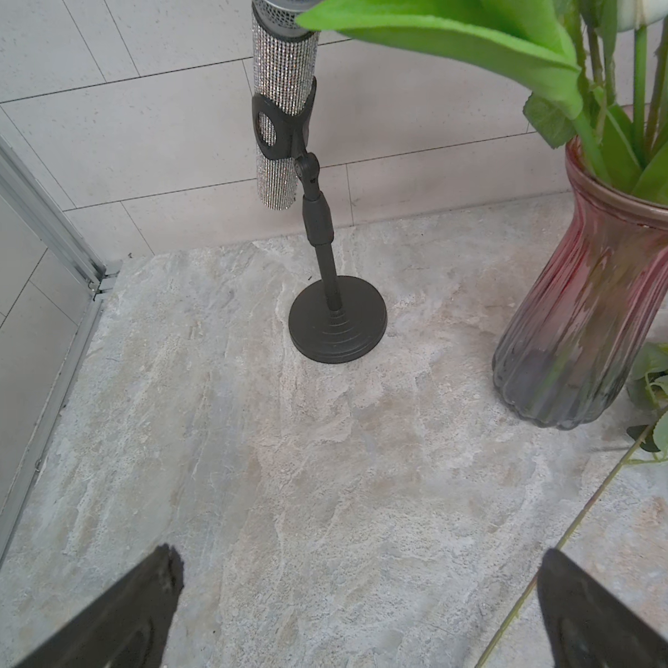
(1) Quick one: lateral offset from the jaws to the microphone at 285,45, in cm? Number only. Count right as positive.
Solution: -4.3
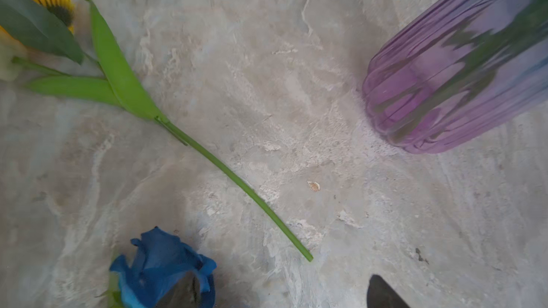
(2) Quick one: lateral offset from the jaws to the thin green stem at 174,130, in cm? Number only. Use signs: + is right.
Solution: -9.4
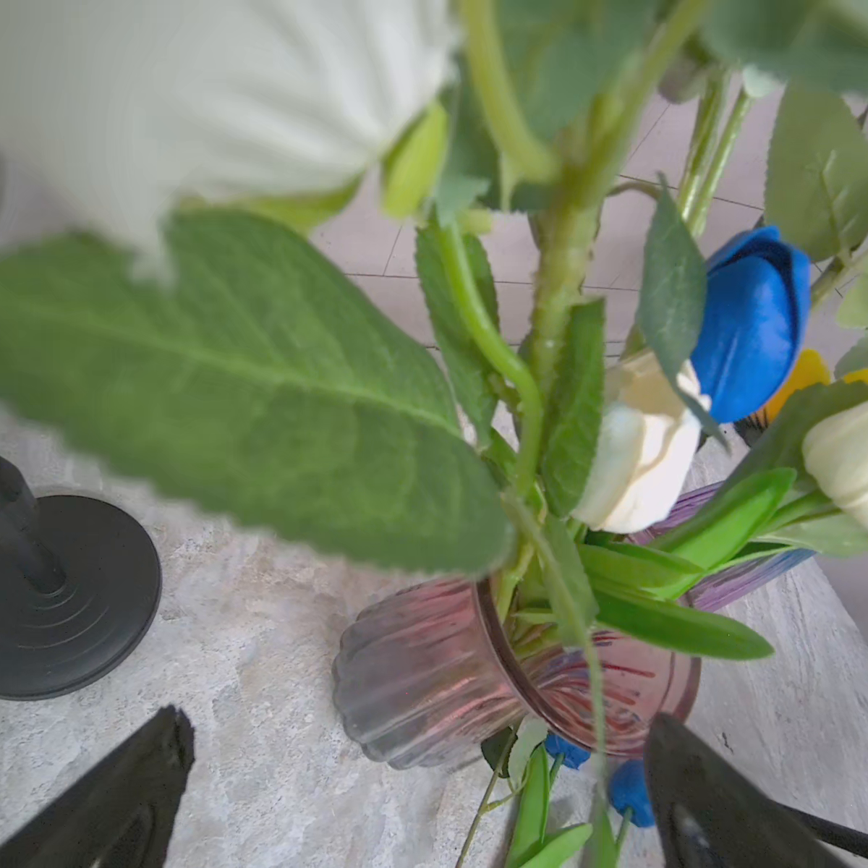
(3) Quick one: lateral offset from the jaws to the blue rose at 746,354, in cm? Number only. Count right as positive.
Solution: +7.4
